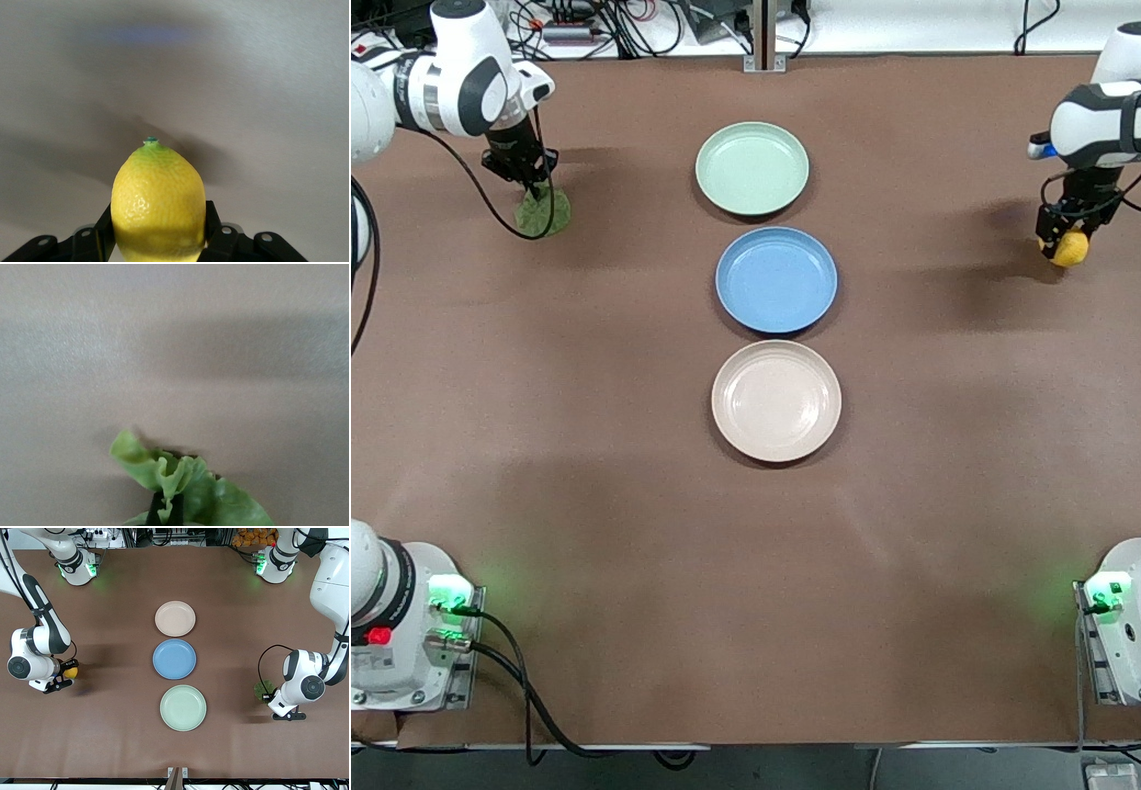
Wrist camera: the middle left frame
Where along the depth axis is the lettuce near 232,508, counting from the camera? Give it in millimeters. Just the number.

150

I'd like the distance from the camera to the surface at 151,446. Give it in millimeters. Just the number.

156

What is the true 3D distance from the lettuce near 232,508 to the surface at 48,382? Give it in millimeters. Just the number.

119

Find the depth of the surface at 221,273. Give it in millimeters. Just the number.

139

Give me the direct distance from the surface at 269,443 to the surface at 221,273. Give it in millimeters. Just the number.

90

how far is it the surface at 67,370 to the surface at 151,446
Give it in millimeters. Just the number.

59

Based on this photo, what's the distance between the surface at 307,380 and the surface at 70,340? Give it in millimeters. Just the number.

123

